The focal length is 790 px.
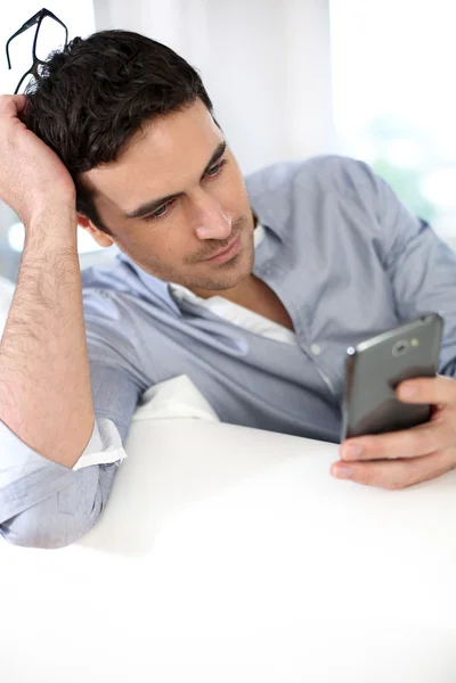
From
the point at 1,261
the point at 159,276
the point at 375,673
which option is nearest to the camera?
the point at 375,673

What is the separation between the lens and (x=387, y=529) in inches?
32.5

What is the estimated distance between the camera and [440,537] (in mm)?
805

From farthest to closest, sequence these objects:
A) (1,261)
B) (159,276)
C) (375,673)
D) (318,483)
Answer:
(1,261)
(159,276)
(318,483)
(375,673)

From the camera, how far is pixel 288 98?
170 cm

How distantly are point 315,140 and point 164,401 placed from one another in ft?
2.79

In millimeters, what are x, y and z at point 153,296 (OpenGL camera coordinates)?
(-117, 71, -1238)

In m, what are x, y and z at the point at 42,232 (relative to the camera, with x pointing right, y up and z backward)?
(-0.24, 0.14, -1.04)

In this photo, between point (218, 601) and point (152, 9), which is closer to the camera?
point (218, 601)

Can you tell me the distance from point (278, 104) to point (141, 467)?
1020 millimetres

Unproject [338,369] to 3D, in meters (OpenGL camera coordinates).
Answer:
(0.18, -0.04, -1.25)

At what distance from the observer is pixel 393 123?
1629 millimetres

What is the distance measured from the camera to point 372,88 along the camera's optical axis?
1.62 metres

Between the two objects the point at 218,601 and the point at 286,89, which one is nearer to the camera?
the point at 218,601

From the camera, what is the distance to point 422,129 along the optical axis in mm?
1610

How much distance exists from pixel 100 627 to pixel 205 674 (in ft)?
0.43

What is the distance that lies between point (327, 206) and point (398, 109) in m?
0.45

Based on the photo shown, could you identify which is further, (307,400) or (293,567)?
(307,400)

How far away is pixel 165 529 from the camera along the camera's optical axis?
882 millimetres

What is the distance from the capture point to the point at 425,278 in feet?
4.11

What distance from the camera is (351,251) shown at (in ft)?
4.19

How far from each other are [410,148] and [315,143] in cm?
21

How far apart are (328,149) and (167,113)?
75cm
